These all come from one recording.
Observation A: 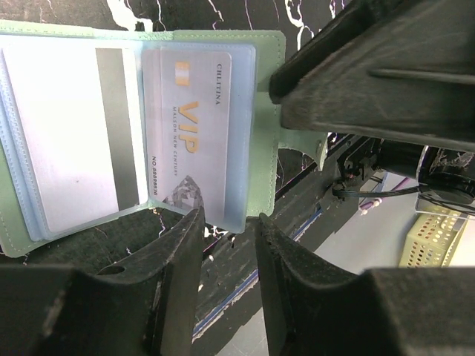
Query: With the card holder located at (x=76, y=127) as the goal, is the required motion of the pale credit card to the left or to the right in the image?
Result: left
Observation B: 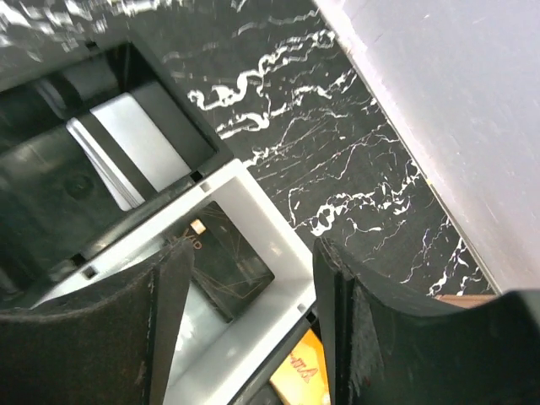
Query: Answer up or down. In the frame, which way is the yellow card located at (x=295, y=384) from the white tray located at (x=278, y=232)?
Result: down
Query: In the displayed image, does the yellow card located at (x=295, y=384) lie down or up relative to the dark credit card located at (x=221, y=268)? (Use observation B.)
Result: down
